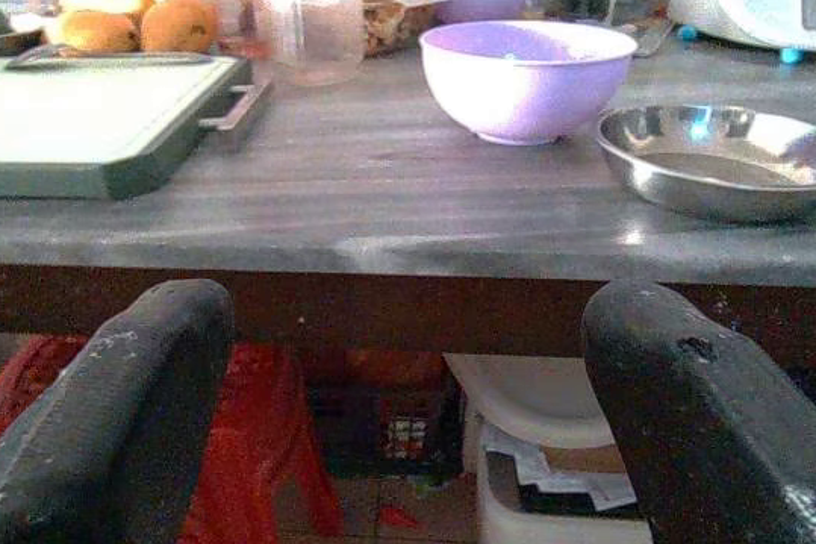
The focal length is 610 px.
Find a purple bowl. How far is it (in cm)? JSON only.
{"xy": [527, 76], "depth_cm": 35.7}
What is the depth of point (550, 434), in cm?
76.8
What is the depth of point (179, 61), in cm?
56.4
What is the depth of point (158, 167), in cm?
36.3
